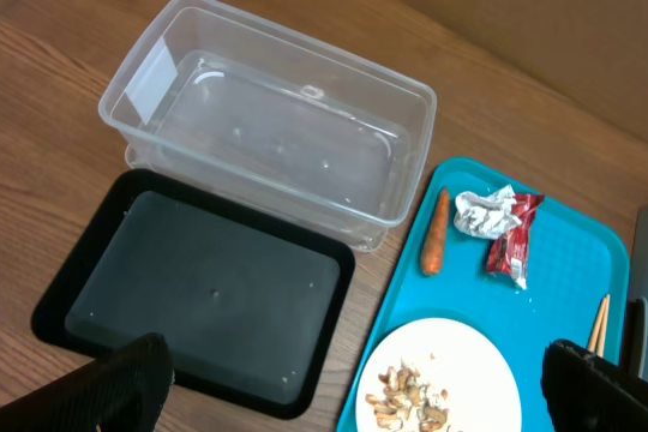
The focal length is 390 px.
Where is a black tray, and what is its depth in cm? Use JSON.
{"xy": [244, 319], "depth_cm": 42.0}
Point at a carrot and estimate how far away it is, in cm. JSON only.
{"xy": [433, 250], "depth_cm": 47.3}
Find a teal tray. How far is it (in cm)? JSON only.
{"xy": [543, 313], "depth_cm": 50.3}
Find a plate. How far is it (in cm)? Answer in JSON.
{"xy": [457, 359], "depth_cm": 45.3}
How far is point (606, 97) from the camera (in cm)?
61.7
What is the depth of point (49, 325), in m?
0.371
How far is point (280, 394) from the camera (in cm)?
40.3
